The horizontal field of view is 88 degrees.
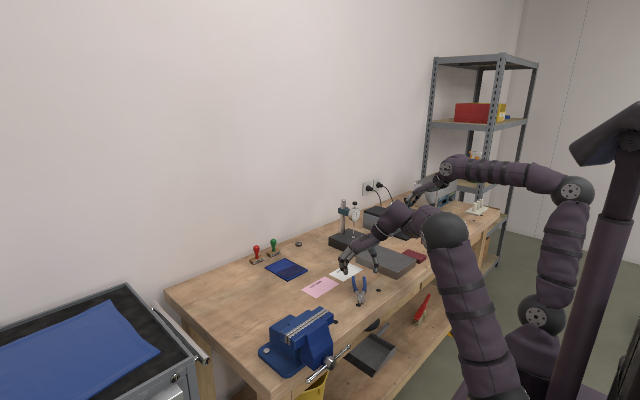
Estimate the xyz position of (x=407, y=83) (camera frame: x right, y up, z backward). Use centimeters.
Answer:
(55.5, 73.9, -209.1)

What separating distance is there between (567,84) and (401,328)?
305.7 cm

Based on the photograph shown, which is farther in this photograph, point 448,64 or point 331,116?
point 448,64

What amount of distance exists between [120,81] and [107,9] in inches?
7.27

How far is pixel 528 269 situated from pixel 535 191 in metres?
2.595

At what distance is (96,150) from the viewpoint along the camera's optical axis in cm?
95.1

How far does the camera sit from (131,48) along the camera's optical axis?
0.958 meters

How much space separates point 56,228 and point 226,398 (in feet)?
3.598

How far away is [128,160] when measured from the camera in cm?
101.8

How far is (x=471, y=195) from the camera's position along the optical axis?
3.509 m

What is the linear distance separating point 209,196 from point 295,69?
65.1cm

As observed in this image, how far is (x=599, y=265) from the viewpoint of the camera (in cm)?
64.1

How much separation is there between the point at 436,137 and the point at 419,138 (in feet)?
0.927

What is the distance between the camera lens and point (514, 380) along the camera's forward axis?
629mm

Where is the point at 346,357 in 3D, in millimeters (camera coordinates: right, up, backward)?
(138, -822, -1719)

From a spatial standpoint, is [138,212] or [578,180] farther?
[138,212]

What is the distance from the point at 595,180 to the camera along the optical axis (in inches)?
129.60

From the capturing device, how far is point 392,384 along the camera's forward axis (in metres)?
1.566

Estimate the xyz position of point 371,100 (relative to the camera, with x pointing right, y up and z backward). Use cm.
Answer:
(29.0, 56.0, -185.5)

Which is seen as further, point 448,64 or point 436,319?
point 448,64

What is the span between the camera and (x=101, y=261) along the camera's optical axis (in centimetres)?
102.5

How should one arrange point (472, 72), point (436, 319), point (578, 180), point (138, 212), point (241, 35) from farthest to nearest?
point (472, 72), point (436, 319), point (241, 35), point (138, 212), point (578, 180)

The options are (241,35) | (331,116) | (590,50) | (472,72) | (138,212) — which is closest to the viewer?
(138,212)
